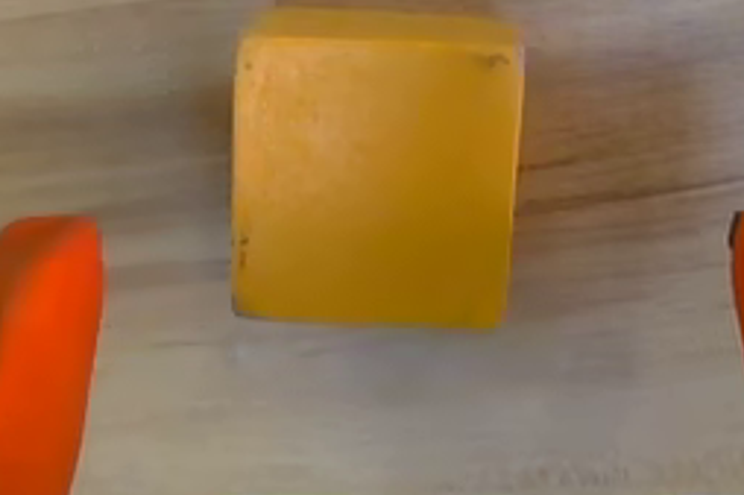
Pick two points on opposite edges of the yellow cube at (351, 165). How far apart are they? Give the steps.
Real size ≈ 3.8 cm
Opposite edges: (234, 160), (512, 174)
Size in the image = sqrt((512 - 234)^2 + (174 - 160)^2) = 278 px
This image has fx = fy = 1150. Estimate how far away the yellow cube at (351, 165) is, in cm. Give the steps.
Depth = focal length * real size / size in the image = 1150 * 3.8 / 278 = 15.7 cm
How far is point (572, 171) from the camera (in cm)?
19.3
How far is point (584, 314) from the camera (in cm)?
20.0
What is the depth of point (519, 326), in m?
0.201
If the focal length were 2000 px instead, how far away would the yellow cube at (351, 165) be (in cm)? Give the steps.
Depth = focal length * real size / size in the image = 2000 * 3.8 / 278 = 27.3 cm
